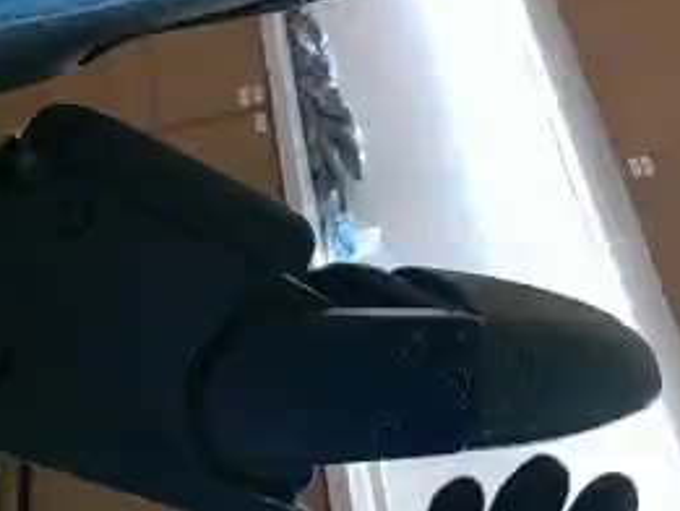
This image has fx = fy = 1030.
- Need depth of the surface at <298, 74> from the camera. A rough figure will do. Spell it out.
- two hundred twenty-one centimetres
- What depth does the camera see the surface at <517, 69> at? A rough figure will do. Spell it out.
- two hundred twenty-eight centimetres
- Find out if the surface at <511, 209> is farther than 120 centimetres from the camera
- yes
